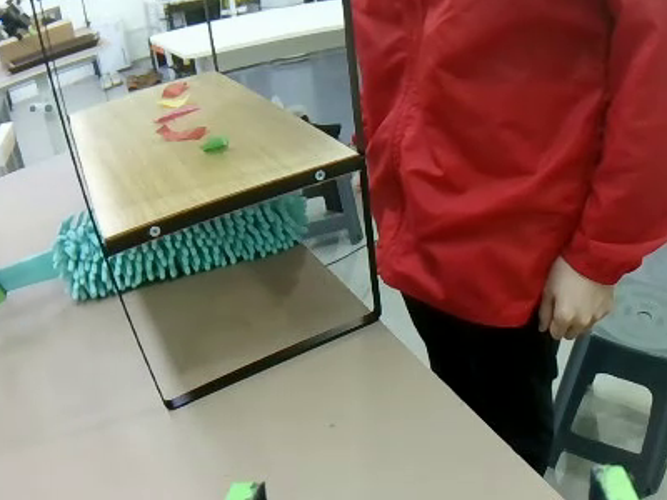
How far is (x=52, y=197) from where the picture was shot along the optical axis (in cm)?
91.4

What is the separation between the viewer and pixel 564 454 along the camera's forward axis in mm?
1330

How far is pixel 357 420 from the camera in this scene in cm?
44.5

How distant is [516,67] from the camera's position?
1.651 feet

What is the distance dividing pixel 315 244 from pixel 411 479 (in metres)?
2.06

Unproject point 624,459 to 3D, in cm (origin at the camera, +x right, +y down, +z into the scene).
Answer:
(66.4, 47.3, 119.9)

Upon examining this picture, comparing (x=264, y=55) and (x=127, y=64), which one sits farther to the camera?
(x=127, y=64)

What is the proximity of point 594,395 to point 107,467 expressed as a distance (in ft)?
4.49

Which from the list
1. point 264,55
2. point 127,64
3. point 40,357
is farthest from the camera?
point 127,64

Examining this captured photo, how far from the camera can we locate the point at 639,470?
1.17m

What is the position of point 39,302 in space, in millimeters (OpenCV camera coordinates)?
(-349, 53, 650)

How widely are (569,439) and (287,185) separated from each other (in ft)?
3.73

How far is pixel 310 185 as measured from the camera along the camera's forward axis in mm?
451

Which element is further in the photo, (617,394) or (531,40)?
(617,394)

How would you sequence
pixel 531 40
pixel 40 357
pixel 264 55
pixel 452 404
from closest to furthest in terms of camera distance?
pixel 452 404 < pixel 531 40 < pixel 40 357 < pixel 264 55

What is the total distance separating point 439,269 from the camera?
644 millimetres

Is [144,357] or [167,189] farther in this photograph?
[144,357]

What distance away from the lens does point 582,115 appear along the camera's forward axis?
0.50m

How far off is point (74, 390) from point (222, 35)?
1.65 m

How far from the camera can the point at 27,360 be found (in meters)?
0.56

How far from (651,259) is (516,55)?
73.22 inches

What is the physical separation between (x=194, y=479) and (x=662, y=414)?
1.06 m

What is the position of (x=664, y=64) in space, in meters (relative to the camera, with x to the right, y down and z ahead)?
(0.264, -0.160, 0.423)
